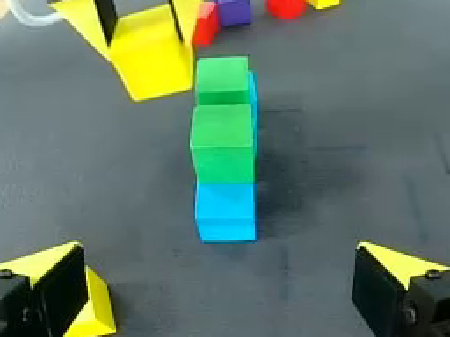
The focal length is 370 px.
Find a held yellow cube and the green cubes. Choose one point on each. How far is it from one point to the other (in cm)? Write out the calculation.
Held yellow cube: at (153, 53), depth ≈ 15.6 cm
Green cubes: at (224, 141), depth ≈ 17.6 cm
Difference across the image ≈ 4.9 cm
Depth difference = 17.6 − 15.6 = 2.0 cm
Distance = √(difference across the image² + depth difference²) = √(4.9² + 2.0²) = 5.3 cm
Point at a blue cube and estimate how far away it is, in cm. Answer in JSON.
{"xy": [225, 207], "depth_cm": 18.5}
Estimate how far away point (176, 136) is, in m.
0.261
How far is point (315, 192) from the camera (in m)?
0.220
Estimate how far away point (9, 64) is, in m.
0.354
